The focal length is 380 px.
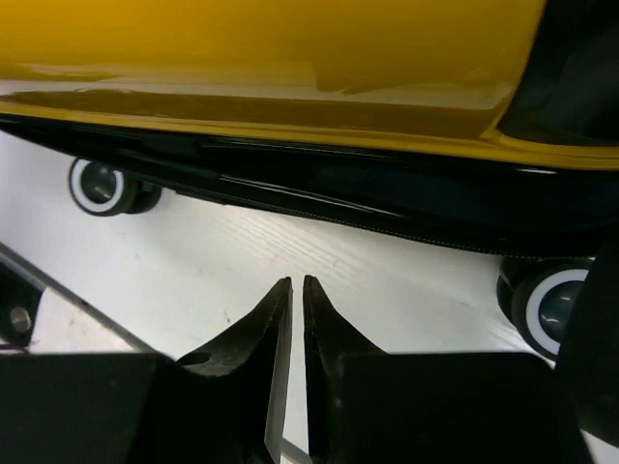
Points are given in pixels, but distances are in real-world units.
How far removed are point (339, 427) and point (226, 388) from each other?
1.9cm

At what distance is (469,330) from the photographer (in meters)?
0.252

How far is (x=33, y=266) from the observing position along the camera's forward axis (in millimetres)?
408

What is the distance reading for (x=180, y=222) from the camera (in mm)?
330

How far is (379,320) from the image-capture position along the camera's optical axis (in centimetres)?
27.4

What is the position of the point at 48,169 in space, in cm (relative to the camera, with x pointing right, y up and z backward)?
(-26.5, 6.6, -38.2)

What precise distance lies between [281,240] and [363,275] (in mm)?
68

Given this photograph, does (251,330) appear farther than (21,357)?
Yes

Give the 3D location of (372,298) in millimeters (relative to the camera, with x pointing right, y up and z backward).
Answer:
(44, -45, -274)

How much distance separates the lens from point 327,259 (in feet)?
0.929

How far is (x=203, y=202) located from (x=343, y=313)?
5.77 inches

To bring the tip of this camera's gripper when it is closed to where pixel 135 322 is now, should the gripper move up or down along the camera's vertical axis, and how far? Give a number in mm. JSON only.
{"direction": "down", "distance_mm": 64}

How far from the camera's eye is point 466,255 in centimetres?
24.7

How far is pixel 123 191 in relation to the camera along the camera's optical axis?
12.90 inches

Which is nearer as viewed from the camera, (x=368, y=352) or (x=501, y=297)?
(x=368, y=352)

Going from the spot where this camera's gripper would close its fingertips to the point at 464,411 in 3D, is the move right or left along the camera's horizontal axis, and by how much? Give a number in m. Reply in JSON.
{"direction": "right", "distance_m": 0.017}

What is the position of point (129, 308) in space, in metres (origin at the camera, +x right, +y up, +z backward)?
(-0.175, -0.071, -0.364)

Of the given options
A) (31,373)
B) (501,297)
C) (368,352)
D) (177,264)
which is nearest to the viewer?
(31,373)

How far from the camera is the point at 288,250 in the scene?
0.295 metres

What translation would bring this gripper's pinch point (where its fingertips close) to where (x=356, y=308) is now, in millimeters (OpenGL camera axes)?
(38, -35, -130)

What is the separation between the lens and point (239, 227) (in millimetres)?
308

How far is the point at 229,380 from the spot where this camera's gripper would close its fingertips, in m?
0.106

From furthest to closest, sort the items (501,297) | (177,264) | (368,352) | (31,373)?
(177,264) → (501,297) → (368,352) → (31,373)

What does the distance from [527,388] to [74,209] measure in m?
0.428

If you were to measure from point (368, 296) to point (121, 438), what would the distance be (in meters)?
0.254

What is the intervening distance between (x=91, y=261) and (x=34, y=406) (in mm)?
396
